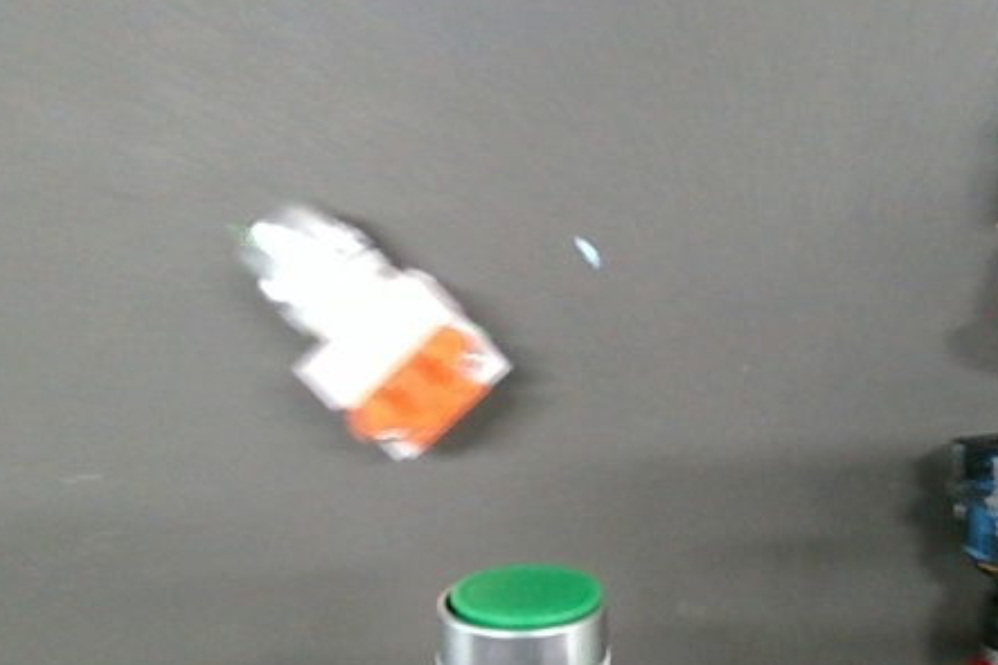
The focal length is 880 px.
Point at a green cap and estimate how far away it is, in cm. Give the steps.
Pixel: (519, 596)
Edge pixels: (449, 597), (602, 597)
Apparent span = 602 - 449 = 153 px
Actual span: about 2.5 cm
Depth = focal length * actual span / apparent span = 880 * 2.5 / 153 = 14.4 cm
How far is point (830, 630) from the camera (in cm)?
26.4
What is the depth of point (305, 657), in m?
0.262
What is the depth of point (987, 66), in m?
0.230
